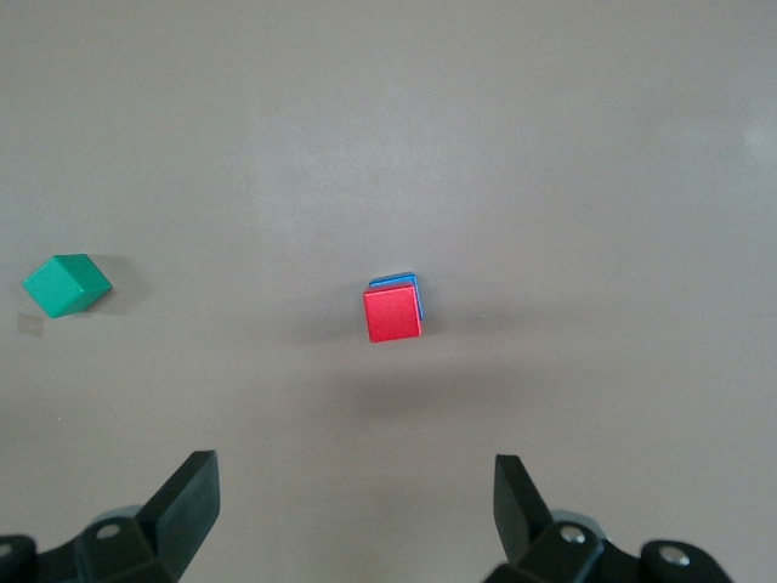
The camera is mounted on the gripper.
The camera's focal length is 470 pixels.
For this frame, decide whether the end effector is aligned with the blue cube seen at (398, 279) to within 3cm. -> No.
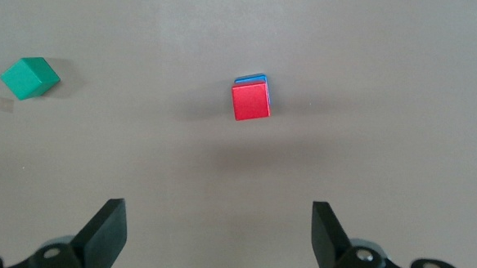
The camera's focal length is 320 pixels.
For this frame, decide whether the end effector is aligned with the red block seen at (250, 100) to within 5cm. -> Yes.
